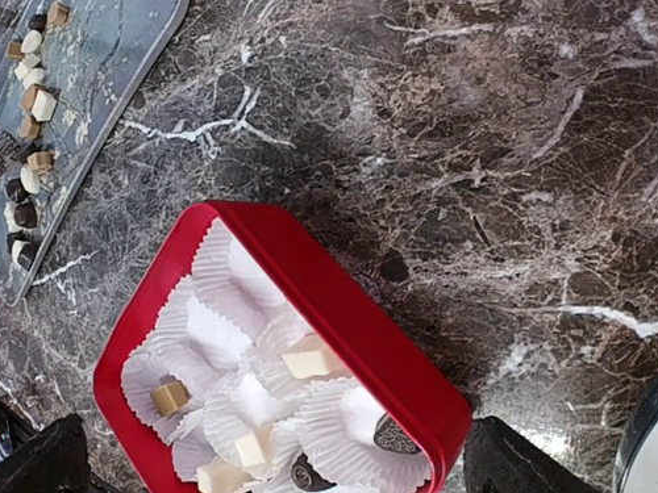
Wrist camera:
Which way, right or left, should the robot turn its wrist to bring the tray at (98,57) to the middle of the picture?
left
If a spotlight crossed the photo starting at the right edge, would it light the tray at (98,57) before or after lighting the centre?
after
